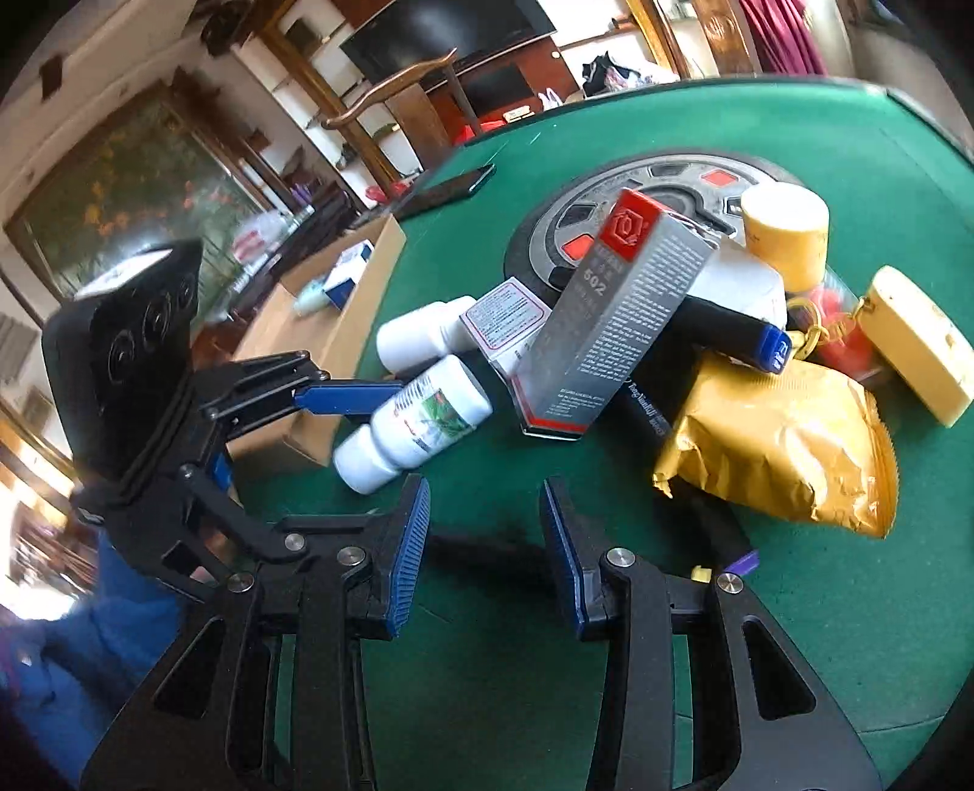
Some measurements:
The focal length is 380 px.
- Distance between the box seen at [630, 281] and the white container seen at [444, 402] please
Give it in centimetres.
- 9.3 cm
- Measure the width of the white container seen at [444, 402] from the image. Give it in centimetres.
- 3.2 cm
- Does the white container seen at [444, 402] or the box seen at [630, 281] sit farther from the camera?
- The white container
